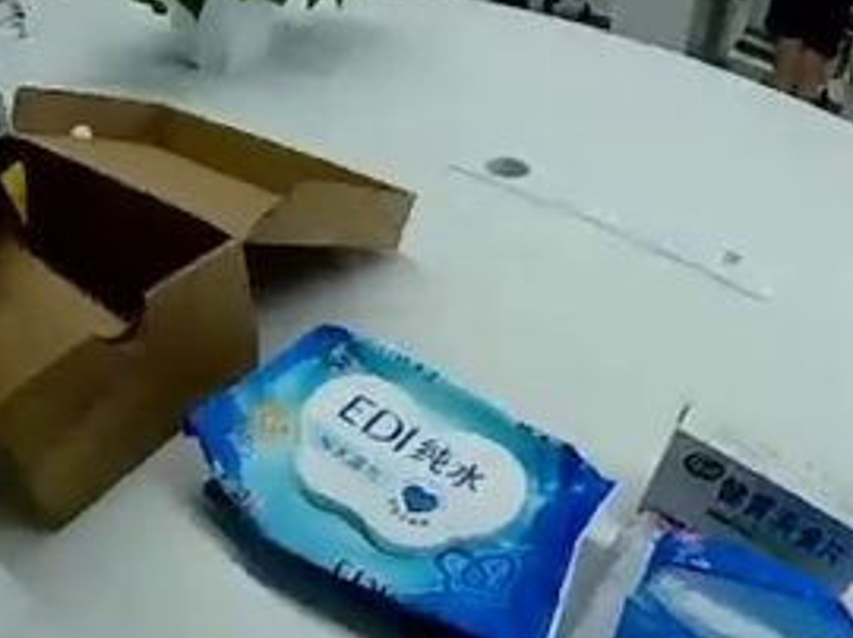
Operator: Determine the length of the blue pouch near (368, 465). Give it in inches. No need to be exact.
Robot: 7 in
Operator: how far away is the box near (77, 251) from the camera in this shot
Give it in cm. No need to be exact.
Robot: 45 cm
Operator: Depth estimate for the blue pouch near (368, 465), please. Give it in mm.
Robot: 289 mm
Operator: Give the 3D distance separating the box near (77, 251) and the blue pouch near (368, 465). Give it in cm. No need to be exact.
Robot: 31 cm
